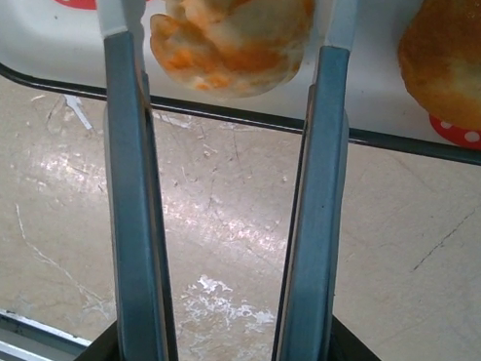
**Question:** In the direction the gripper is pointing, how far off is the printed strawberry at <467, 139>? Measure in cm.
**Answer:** 9.3 cm

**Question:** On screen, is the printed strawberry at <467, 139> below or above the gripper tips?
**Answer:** above

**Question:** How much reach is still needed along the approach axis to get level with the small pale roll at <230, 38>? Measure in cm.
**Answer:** 7.3 cm

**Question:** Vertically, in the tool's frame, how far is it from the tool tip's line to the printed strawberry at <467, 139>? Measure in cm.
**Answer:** 1.8 cm up

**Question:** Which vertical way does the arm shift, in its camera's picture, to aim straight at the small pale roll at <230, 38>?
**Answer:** up

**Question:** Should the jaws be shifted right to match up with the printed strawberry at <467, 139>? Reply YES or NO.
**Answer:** YES

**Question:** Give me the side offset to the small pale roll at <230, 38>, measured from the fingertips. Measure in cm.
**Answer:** 0.1 cm right

